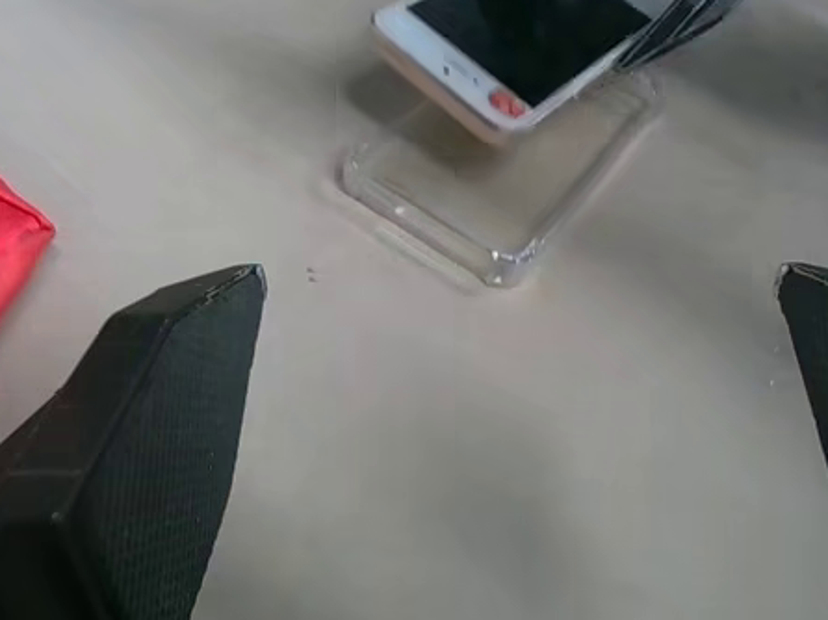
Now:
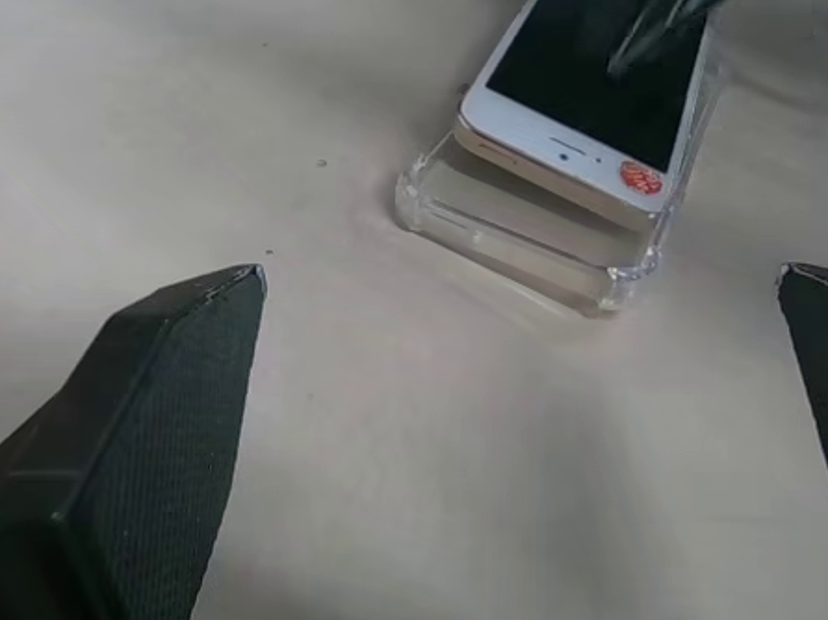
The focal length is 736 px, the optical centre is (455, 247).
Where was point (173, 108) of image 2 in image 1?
[235, 147]
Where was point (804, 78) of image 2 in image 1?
[785, 135]
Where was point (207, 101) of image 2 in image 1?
[262, 142]
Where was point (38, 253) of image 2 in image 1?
[128, 264]
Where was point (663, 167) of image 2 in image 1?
moved
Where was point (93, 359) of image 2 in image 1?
on the gripper
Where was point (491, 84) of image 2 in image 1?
moved
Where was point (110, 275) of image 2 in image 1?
hidden
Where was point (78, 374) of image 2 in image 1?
on the gripper
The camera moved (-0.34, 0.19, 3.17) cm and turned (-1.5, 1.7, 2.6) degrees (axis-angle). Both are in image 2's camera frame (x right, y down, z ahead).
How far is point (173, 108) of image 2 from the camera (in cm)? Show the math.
In image 1: (235, 147)
Lens distortion: small
With the camera's turn undone = (235, 147) rotated by (1.5, -1.7, -2.6) degrees = (205, 137)
Shift in x = 205 - 173 = 32 px
Pixels from centre = 205 - 455 = -250 px
Depth = (focal length × move right - pixels from centre × move ahead) / shift = (736 × (-0.34) - (-250) × 3.17) / 32 = (-250.24 - (-792.5)) / 32 = 542.26 / 32 = 16.9 cm
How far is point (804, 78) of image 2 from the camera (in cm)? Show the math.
In image 1: (785, 135)
Lens distortion: small
With the camera's turn undone = (785, 135) rotated by (1.5, -1.7, -2.6) degrees = (755, 102)
Shift in x = 755 - 804 = -49 px
Pixels from centre = 755 - 455 = 300 px
Depth = (focal length × move right - pixels from centre × move ahead) / shift = (736 × (-0.34) - 300 × 3.17) / (-49) = (-250.24 - 951) / (-49) = -1201.24 / (-49) = 24.5 cm
